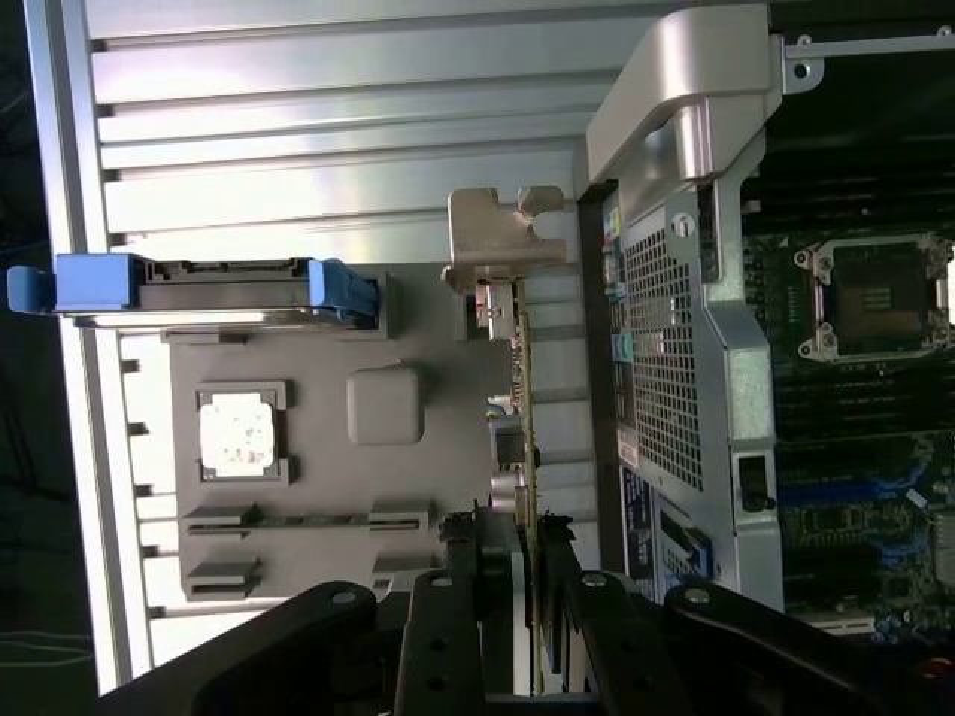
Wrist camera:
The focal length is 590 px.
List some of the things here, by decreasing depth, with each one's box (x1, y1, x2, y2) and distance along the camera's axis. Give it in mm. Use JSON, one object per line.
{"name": "cpu processor", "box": [794, 236, 951, 362], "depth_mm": 355}
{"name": "cpu processor", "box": [197, 382, 289, 485], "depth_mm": 351}

